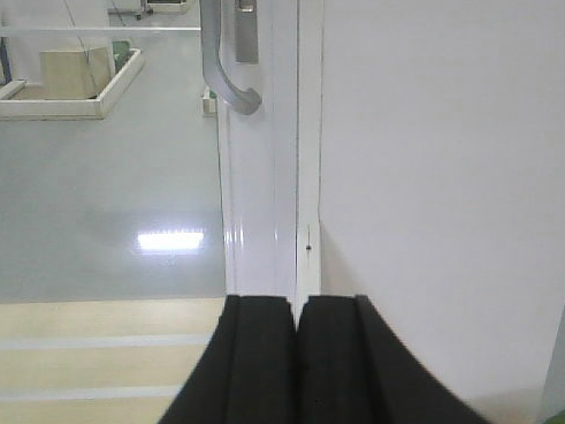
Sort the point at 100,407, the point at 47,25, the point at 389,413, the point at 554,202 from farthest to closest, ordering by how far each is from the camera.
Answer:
the point at 100,407 > the point at 554,202 > the point at 47,25 > the point at 389,413

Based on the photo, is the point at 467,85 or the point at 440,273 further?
the point at 440,273

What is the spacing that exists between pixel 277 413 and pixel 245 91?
2.090 feet

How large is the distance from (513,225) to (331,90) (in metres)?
0.334

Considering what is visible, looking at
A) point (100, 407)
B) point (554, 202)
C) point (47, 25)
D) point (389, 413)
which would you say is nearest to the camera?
point (389, 413)

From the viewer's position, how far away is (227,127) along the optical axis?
2.342ft

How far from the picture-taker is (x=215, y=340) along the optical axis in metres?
0.095

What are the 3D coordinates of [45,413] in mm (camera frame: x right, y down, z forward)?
(-486, 411, 1208)

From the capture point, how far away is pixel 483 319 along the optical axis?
34.94 inches

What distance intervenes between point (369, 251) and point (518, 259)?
0.222 metres

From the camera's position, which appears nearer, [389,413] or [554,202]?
[389,413]

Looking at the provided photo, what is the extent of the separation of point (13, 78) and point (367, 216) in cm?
47.9

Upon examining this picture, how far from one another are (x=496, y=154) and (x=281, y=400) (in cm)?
73.6

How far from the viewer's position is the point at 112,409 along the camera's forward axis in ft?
4.108

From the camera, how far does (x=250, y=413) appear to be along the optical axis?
7.9cm

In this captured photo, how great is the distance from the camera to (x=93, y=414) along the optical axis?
4.033ft

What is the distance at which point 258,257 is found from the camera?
809 mm

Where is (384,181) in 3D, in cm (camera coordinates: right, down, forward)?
(13.8, -4.1, 76.5)

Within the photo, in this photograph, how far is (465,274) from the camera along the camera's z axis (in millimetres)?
844

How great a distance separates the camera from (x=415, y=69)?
2.280 feet

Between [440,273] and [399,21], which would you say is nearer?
[399,21]

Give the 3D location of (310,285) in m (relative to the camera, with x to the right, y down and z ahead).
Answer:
(0.039, 0.105, 0.818)

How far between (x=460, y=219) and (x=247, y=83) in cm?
35.6
